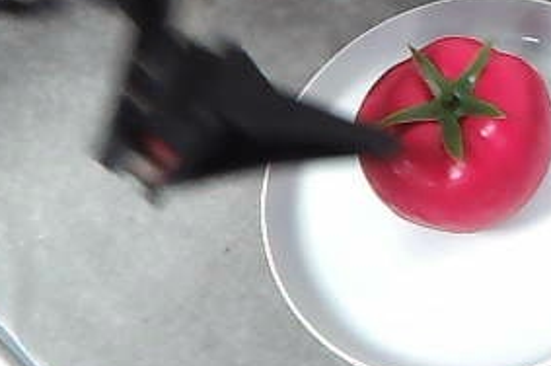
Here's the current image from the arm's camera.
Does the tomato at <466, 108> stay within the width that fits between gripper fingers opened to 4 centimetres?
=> No
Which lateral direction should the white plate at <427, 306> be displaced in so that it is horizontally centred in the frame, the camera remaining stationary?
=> Left
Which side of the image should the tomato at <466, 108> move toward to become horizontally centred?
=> Left
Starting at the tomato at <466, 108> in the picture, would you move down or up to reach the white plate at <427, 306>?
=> Down
